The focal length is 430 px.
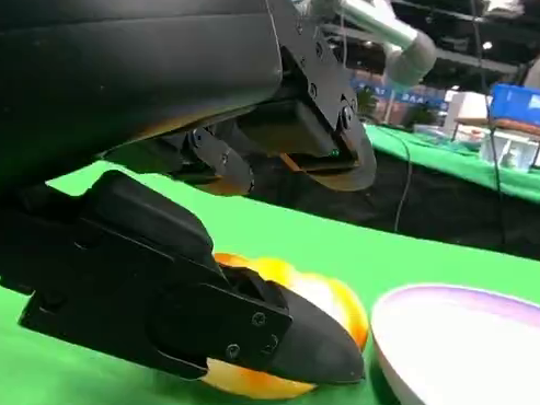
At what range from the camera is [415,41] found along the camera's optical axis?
1.441 metres

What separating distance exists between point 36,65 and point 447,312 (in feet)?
0.891

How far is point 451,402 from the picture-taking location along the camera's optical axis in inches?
7.71

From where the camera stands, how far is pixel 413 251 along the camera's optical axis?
449 mm

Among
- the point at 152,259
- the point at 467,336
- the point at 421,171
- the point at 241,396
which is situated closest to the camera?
the point at 152,259

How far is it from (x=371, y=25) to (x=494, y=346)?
56.82 inches

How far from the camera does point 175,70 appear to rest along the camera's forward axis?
0.224ft

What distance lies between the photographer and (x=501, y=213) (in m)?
0.851

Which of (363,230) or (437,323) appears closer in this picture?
(437,323)

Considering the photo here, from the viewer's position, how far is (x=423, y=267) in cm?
39.9

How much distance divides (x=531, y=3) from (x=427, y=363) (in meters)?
6.470

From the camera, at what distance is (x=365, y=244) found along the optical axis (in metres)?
0.436

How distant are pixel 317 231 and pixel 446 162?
51.3 centimetres

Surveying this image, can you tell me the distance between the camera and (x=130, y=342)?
97 millimetres

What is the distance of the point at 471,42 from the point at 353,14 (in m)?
4.933

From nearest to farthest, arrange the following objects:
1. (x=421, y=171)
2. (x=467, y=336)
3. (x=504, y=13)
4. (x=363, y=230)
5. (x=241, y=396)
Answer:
1. (x=241, y=396)
2. (x=467, y=336)
3. (x=363, y=230)
4. (x=421, y=171)
5. (x=504, y=13)

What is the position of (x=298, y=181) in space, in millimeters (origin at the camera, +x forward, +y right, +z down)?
(885, 59, -43)

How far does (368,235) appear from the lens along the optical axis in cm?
47.4

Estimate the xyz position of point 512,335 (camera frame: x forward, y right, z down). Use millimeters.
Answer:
(269, 157, 87)

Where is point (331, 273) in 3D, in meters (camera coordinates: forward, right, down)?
(0.338, 0.048, 0.056)

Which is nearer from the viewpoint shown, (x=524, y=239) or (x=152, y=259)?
(x=152, y=259)

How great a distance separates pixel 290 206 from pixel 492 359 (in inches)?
26.28

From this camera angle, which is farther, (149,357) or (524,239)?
(524,239)
